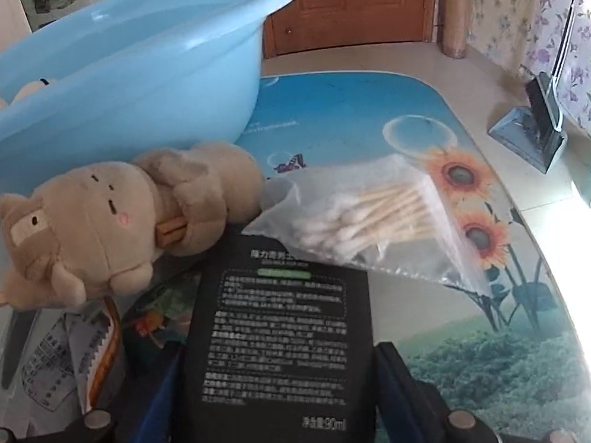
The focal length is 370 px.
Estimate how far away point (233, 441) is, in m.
0.088
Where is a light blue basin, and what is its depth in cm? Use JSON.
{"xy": [160, 64], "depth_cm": 10.1}
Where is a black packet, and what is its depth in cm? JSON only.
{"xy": [278, 377], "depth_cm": 9.9}
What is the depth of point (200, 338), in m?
0.106
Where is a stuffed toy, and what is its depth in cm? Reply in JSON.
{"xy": [91, 230], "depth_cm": 9.6}
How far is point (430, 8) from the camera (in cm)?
138.5
